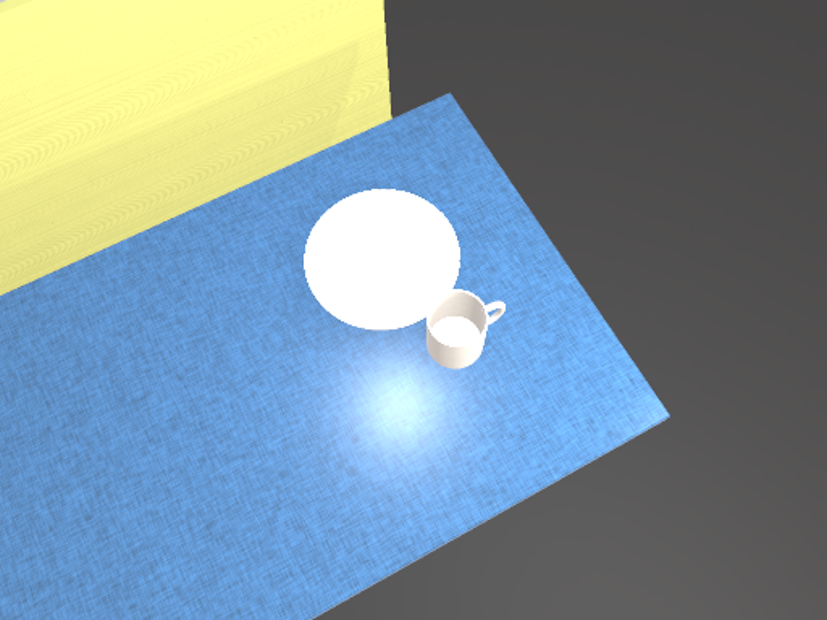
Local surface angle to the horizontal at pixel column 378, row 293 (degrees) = 0
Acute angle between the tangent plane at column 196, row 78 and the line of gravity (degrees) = 0
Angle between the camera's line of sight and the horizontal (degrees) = 68
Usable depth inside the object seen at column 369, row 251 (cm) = 1.5
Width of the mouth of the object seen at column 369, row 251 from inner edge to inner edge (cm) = 23.8
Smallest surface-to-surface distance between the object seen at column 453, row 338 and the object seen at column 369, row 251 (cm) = 1.0
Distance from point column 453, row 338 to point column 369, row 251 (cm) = 19.4
